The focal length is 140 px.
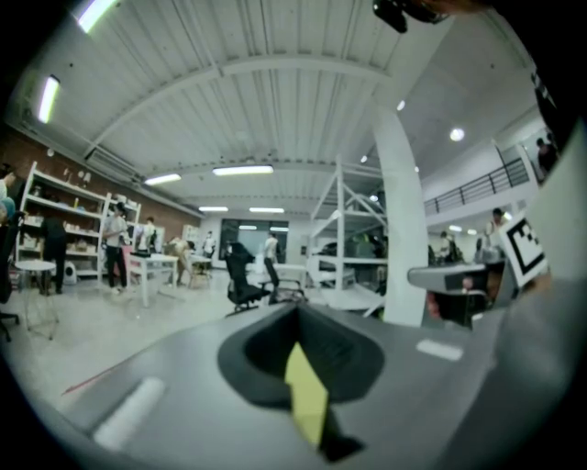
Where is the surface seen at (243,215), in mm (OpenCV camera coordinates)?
(-2006, -799, 5153)

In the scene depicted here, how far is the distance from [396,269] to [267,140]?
8.302ft

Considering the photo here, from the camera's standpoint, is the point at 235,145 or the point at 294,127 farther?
the point at 235,145

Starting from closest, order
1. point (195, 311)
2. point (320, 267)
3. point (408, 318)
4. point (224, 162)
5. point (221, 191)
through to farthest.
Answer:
point (408, 318), point (195, 311), point (224, 162), point (221, 191), point (320, 267)

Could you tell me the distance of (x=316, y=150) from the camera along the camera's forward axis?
223.4 centimetres

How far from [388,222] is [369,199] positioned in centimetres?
31.1

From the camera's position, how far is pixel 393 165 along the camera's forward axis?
38.30 inches

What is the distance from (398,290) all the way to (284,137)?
2.490m

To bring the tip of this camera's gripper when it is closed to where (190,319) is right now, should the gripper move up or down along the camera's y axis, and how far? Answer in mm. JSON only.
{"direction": "down", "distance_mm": 1114}

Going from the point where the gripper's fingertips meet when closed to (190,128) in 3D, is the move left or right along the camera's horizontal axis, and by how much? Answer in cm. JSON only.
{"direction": "left", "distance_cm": 168.7}

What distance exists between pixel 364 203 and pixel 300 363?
1.206 m

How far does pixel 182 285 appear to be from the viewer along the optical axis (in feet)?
9.093

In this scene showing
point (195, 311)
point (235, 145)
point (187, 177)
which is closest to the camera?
point (195, 311)

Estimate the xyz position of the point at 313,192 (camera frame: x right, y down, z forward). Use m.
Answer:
(0.552, -1.321, 4.058)

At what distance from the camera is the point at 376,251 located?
1.212 m

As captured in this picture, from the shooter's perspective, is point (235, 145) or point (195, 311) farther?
point (235, 145)

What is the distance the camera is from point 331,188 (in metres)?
1.578

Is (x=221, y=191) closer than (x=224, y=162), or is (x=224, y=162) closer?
(x=224, y=162)

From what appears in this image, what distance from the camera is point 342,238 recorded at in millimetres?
1081

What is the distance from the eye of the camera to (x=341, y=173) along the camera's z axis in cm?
115.6

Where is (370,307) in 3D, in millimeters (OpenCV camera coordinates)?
(655, 624, 1041)

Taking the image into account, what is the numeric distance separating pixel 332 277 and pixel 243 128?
2514mm

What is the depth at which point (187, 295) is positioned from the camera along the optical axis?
7.564 feet

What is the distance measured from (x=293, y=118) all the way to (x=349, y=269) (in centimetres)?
219.9

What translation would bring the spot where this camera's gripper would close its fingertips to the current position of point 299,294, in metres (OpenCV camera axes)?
(0.048, 0.682, 1.543)

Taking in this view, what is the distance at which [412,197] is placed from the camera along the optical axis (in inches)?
34.02

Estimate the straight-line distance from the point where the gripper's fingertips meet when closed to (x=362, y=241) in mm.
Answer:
1262
